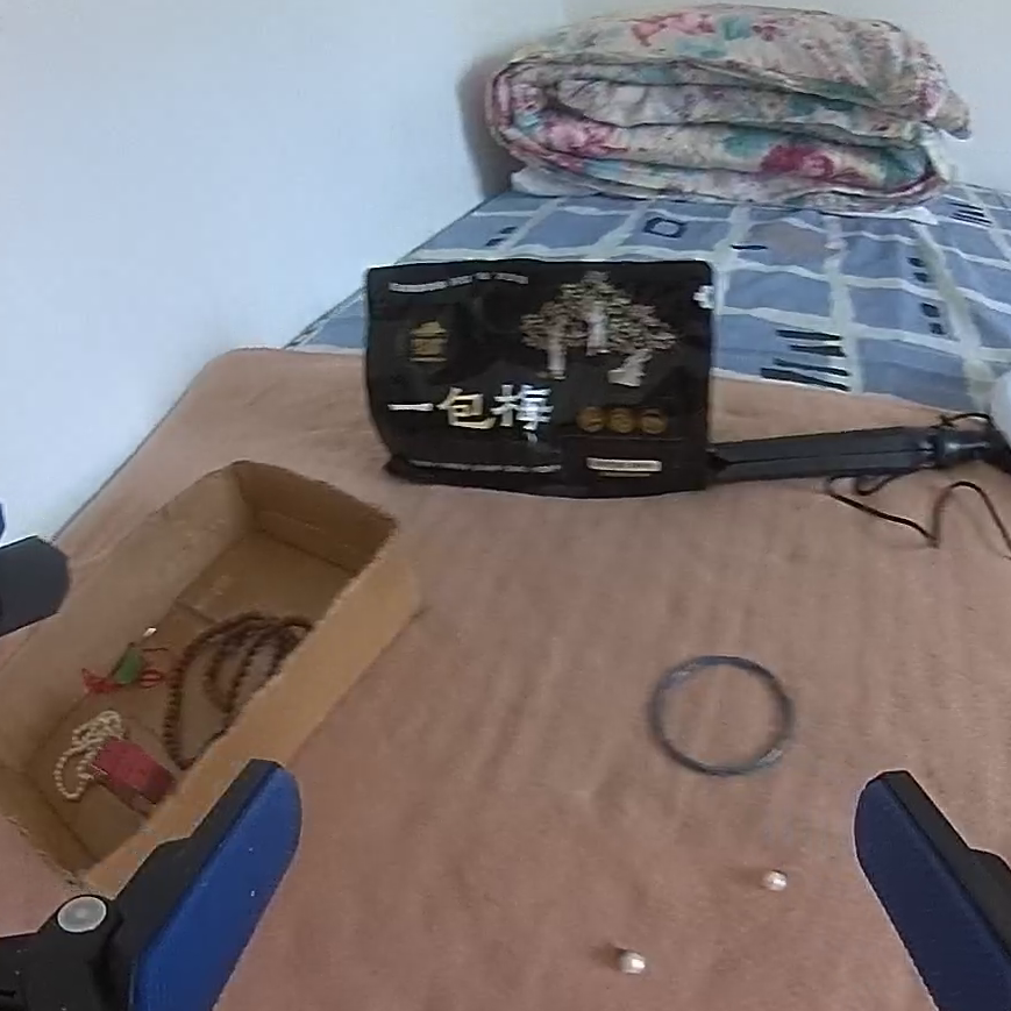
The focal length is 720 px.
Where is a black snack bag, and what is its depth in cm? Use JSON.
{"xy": [555, 377], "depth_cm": 46.0}
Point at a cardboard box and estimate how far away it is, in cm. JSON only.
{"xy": [271, 540], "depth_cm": 46.6}
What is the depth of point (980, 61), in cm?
101.3
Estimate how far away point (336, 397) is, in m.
0.606
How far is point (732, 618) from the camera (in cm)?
39.6
